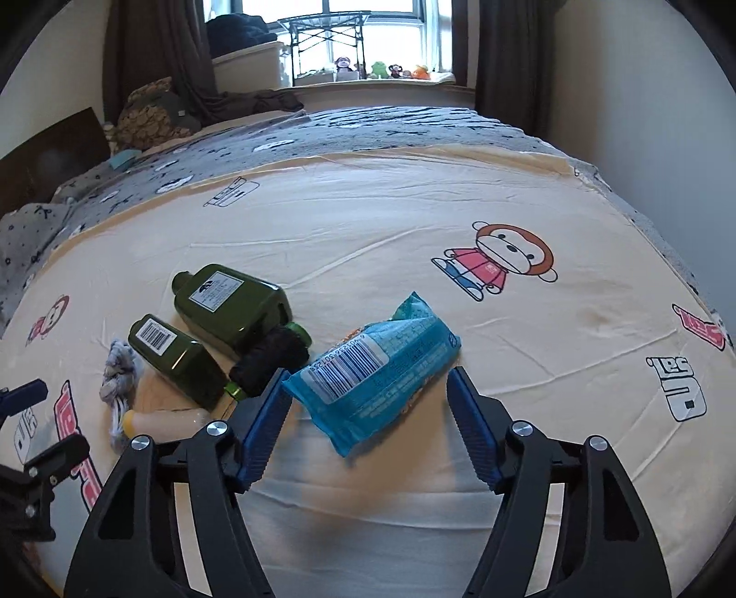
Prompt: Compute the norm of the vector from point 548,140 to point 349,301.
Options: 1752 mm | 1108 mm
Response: 1752 mm

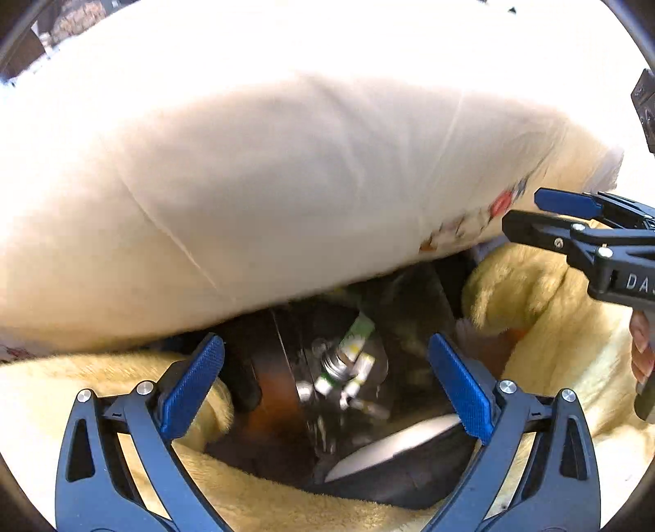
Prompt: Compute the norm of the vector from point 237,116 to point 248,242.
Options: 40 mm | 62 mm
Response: 62 mm

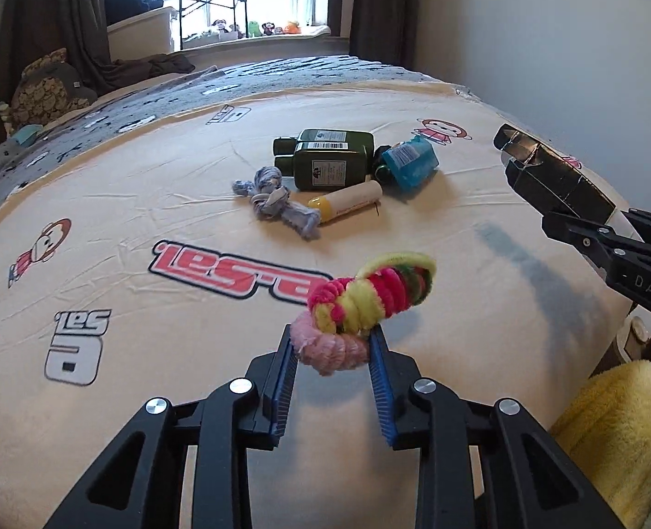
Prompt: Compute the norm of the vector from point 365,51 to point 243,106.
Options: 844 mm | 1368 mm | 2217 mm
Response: 1368 mm

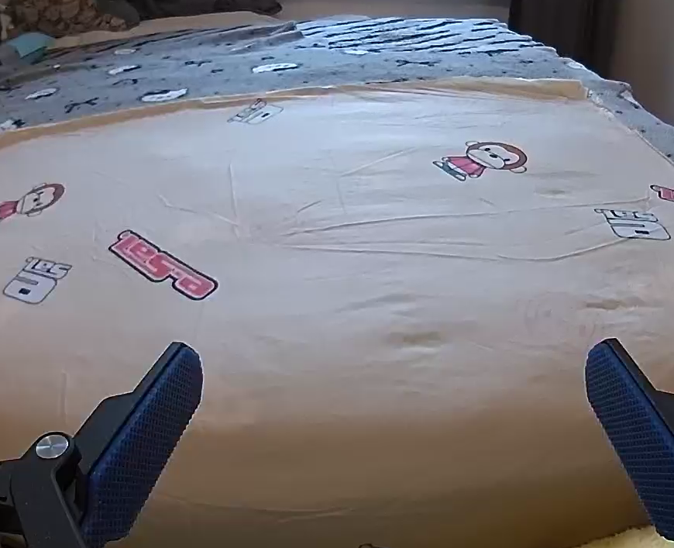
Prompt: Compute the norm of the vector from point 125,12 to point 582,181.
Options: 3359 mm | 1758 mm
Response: 1758 mm

